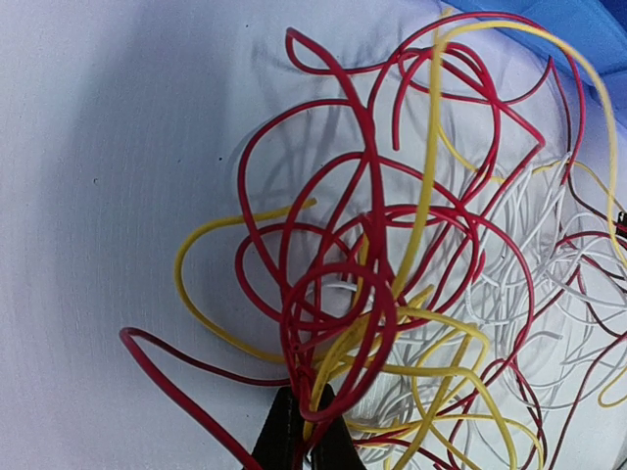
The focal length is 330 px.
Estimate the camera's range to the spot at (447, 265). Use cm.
11.2cm
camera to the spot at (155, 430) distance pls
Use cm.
8.3cm
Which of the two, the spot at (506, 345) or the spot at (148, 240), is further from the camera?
The spot at (506, 345)
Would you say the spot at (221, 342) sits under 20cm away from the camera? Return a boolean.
True
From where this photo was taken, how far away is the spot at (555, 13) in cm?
8.3cm
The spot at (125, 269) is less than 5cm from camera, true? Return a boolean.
False
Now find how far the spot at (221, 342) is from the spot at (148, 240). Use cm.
3.5cm
